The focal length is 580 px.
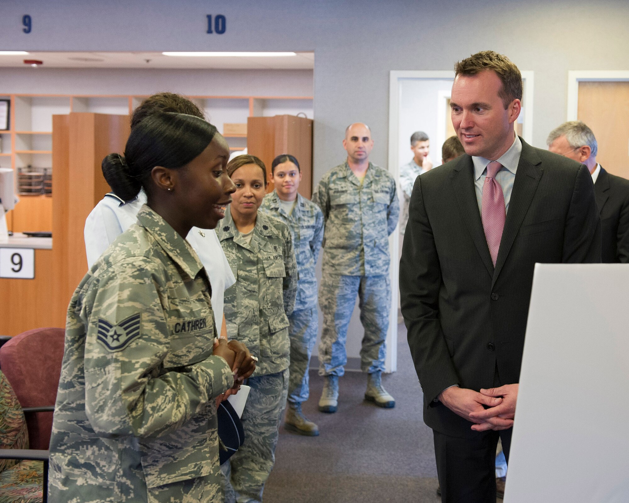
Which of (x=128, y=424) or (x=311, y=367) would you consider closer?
(x=128, y=424)

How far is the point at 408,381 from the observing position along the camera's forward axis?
4.70 metres

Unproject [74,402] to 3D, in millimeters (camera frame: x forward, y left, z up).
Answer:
(1043, 431, -271)

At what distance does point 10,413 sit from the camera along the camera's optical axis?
79.7 inches

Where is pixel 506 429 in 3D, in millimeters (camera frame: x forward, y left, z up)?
(1451, -480, -445)

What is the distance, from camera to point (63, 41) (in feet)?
16.3

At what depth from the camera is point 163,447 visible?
41.6 inches

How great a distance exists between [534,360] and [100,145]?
4.04 m

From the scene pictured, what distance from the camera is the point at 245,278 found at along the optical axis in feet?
7.99

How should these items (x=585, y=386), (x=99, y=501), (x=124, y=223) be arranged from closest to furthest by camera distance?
(x=585, y=386), (x=99, y=501), (x=124, y=223)

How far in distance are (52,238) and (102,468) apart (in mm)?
3912

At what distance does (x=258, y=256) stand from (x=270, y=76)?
251 inches

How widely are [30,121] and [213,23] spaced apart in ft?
17.3

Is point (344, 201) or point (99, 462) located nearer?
point (99, 462)

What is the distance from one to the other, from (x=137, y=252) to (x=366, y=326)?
3.37m

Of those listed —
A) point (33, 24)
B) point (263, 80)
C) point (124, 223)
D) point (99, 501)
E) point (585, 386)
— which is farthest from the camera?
point (263, 80)

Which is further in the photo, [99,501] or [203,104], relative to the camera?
[203,104]

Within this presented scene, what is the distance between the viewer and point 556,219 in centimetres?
143

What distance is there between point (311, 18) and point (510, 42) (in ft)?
5.23

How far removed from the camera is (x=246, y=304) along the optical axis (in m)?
2.40

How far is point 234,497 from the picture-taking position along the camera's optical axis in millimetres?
2393

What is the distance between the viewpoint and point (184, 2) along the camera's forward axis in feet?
15.8

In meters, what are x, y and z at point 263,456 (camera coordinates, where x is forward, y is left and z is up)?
(2.43, 0.21, -0.86)
